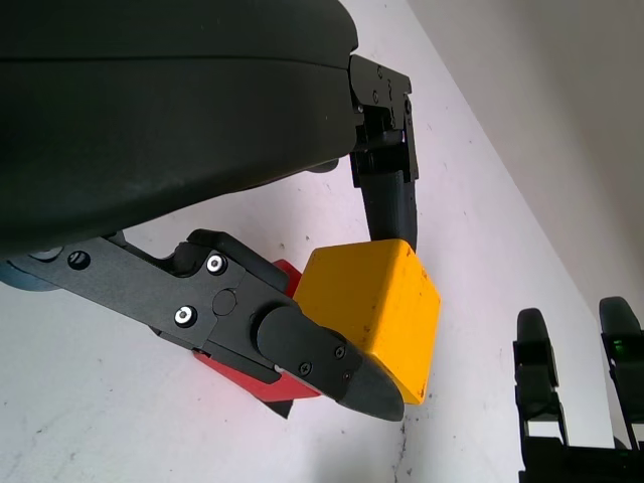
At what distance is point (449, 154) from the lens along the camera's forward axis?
1.424ft

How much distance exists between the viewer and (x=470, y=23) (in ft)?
1.47

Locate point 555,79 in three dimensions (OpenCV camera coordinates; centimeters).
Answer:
(27.7, -18.8, 46.4)

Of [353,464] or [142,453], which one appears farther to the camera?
[353,464]

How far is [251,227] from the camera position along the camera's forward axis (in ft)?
0.73

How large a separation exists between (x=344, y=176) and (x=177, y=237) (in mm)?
142

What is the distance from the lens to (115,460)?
0.497 feet

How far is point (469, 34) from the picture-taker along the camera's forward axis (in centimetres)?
45.6

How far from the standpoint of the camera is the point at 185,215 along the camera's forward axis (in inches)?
7.76

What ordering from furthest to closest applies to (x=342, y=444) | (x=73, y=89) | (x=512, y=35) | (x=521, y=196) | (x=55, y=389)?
(x=521, y=196) → (x=512, y=35) → (x=342, y=444) → (x=55, y=389) → (x=73, y=89)

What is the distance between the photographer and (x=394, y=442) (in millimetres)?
274

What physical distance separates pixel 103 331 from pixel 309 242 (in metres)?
0.13

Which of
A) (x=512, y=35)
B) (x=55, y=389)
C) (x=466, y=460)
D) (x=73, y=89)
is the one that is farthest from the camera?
(x=512, y=35)

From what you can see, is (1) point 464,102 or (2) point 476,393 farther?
(1) point 464,102

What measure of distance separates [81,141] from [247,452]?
0.606 feet

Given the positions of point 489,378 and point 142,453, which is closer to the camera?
point 142,453

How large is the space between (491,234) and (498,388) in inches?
6.85

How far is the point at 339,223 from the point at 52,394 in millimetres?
188

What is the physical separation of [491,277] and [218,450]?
1.184 feet

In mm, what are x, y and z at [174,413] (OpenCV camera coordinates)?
(-65, 76, 171)

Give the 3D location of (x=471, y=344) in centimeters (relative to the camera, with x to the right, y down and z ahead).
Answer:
(14.5, 10.3, 38.2)

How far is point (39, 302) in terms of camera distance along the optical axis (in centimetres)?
14.6

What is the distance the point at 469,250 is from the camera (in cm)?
41.8
